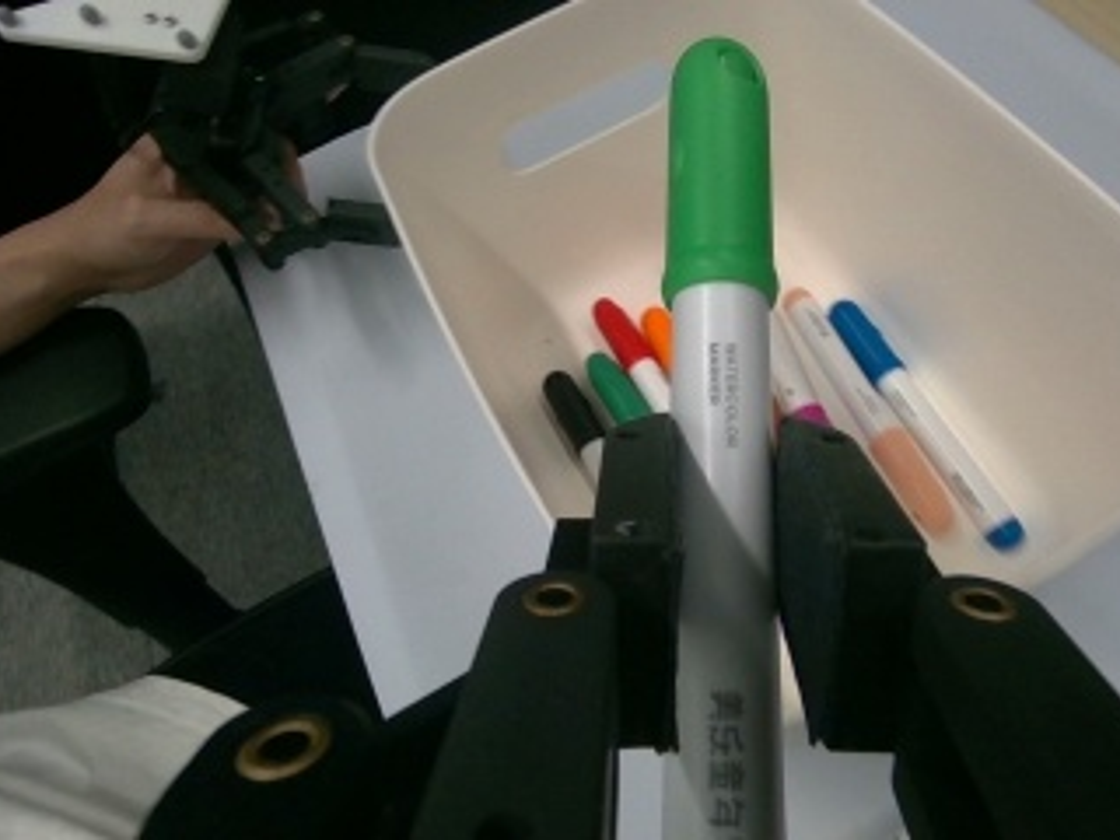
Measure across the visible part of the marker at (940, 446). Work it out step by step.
Physical size ≈ 13.1 cm
Endpoints: (835, 304), (1013, 543)
Size in the image = √((1013 - 835)² + (543 - 304)²) = 298 px
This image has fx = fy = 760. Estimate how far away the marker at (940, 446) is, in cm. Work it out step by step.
Distance from the camera = focal length · physical size / size in the image = 760 · 13.1 / 298 = 33.4 cm
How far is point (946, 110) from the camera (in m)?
0.26
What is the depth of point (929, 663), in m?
0.07
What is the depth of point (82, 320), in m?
0.41
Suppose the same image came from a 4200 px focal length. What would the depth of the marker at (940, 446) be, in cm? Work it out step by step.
Distance from the camera = focal length · physical size / size in the image = 4200 · 13.1 / 298 = 184.6 cm
